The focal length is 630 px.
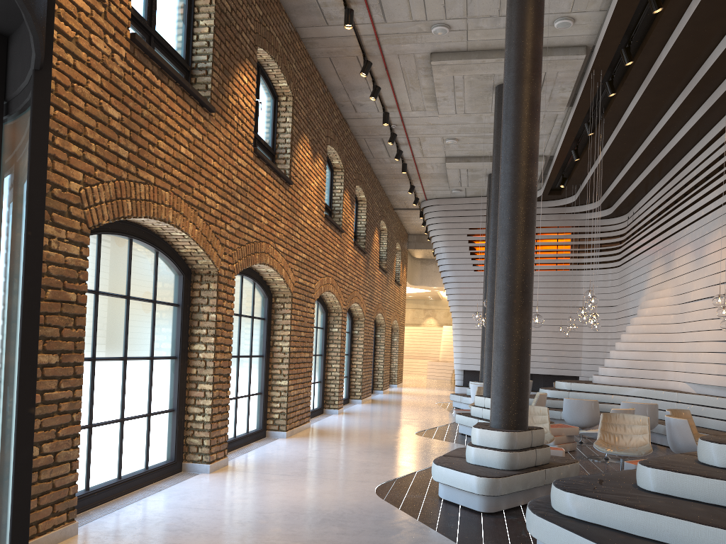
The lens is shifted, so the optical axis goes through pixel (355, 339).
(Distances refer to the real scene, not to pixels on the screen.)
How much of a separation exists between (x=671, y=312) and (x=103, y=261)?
10.5 meters

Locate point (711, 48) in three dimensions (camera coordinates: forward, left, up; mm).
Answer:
(8590, -4889, 4003)

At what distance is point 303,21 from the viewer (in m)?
9.06

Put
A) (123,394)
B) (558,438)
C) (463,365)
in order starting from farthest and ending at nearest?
(463,365)
(558,438)
(123,394)

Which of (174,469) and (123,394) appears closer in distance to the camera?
(123,394)

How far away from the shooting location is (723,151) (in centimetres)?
1012

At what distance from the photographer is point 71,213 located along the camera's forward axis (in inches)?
171

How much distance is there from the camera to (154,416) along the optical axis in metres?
6.36

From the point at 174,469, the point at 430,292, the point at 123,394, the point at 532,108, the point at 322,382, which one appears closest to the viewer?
the point at 123,394

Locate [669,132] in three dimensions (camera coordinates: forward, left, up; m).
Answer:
(11.34, -5.69, 3.75)

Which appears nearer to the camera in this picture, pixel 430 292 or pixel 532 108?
pixel 532 108

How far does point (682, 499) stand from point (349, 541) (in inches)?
90.7

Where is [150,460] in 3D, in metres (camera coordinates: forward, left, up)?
(6.32, 2.07, -1.22)

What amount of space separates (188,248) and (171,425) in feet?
6.27

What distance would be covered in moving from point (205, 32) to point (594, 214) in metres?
13.9

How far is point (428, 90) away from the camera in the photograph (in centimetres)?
1127

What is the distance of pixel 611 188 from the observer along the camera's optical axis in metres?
15.4

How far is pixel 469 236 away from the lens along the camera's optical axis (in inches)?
753

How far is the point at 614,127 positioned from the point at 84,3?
1059cm

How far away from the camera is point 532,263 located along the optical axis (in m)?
6.20

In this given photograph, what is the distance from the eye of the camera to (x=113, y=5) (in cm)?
478

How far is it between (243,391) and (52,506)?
15.0 feet
